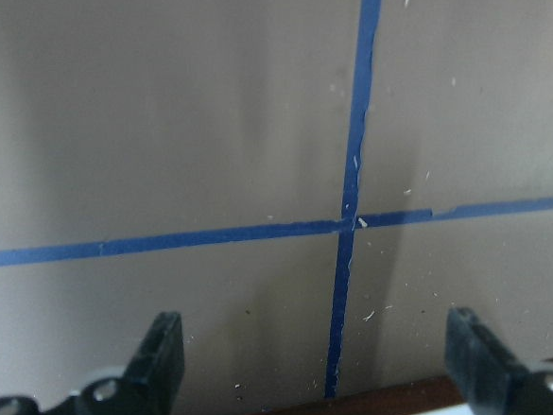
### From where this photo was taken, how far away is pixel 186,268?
approx. 26.1 centimetres

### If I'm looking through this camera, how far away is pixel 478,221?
approx. 28.4 centimetres

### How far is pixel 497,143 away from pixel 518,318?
approx. 15.9 centimetres

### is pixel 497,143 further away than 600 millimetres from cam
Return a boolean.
false

